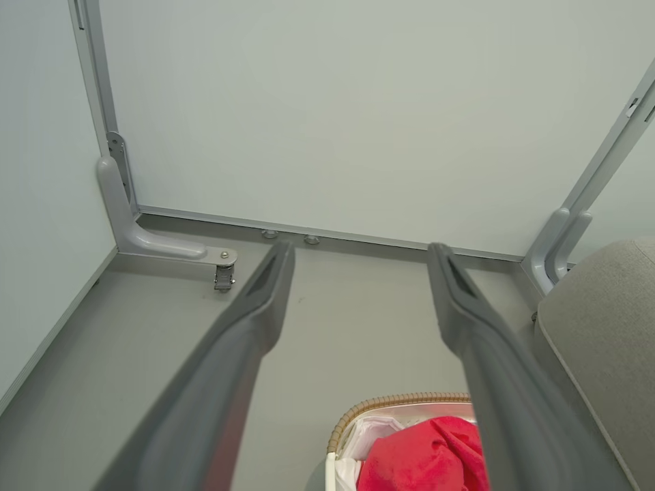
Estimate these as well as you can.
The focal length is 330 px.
Distance between pixel (x=89, y=126) and pixel (x=256, y=43) please
Measure in m. Just the number.
0.302

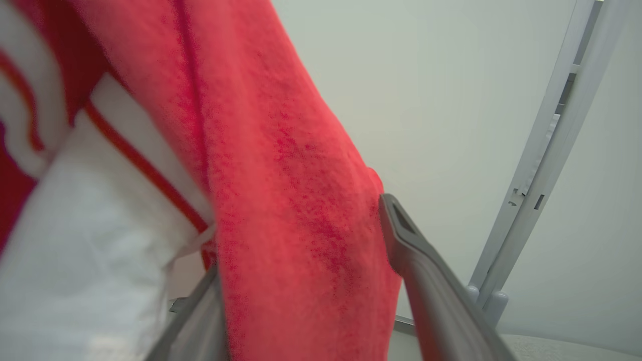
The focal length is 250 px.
Distance between pixel (x=545, y=33) and pixel (x=562, y=63) please
Measure in m. Just the number.
0.067

